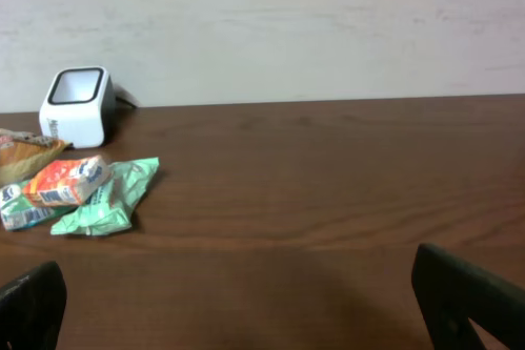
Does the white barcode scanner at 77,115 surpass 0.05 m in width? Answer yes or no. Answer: yes
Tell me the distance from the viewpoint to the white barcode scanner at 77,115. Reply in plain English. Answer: 0.469 m or so.
